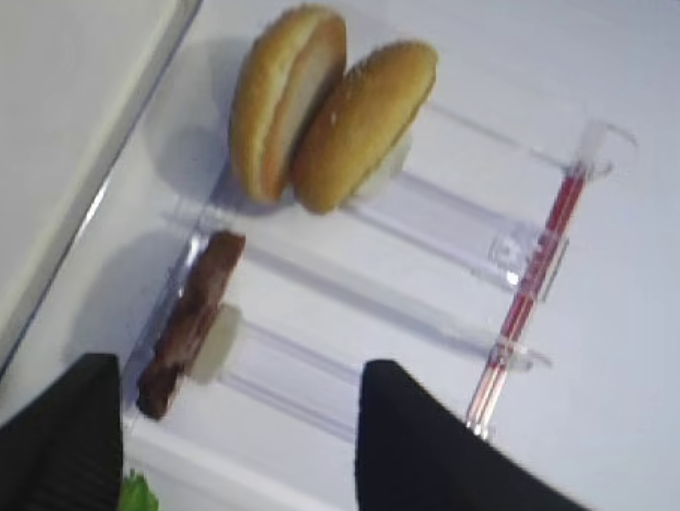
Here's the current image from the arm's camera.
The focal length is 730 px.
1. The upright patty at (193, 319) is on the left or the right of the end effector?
Left
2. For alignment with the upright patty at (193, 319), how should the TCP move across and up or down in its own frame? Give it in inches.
0.8 in left, 2.5 in down
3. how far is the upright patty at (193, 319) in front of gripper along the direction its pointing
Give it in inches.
Approx. 5.8 in
